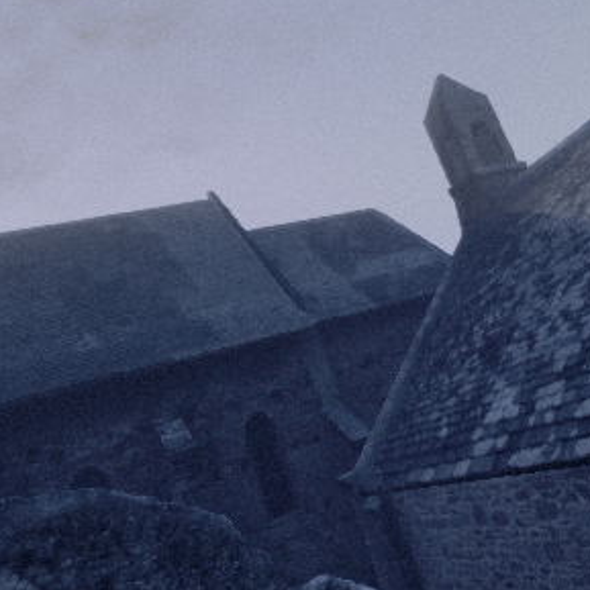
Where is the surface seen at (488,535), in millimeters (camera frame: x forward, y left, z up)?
(11603, -3372, -4179)

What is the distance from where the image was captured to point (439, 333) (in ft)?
53.8

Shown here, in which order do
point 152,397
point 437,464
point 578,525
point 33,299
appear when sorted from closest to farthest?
point 578,525
point 437,464
point 152,397
point 33,299

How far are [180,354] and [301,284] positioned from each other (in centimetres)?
512

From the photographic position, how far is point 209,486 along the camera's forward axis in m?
15.9

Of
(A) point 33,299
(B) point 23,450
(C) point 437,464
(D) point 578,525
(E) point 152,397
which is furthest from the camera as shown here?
(A) point 33,299

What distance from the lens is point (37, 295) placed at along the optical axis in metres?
18.1

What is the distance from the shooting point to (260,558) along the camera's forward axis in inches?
442

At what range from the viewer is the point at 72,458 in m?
15.1

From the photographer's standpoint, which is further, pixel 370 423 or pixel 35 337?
pixel 370 423

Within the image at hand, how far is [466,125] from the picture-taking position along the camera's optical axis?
18.6m

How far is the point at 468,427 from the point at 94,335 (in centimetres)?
967

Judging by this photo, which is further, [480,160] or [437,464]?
[480,160]

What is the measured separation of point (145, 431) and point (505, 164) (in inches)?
480

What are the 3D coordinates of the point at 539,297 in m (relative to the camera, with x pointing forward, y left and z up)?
(12.66, -4.72, -0.02)

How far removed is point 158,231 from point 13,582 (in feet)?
42.2

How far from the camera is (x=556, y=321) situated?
11.6 metres

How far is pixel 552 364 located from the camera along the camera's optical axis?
10955 millimetres

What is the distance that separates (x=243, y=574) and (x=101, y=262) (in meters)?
11.4

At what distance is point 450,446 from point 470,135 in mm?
9688

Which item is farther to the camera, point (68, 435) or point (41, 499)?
point (68, 435)

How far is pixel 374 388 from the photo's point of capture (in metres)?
18.7

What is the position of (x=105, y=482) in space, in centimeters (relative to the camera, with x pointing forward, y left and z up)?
(1553, 447, -439)
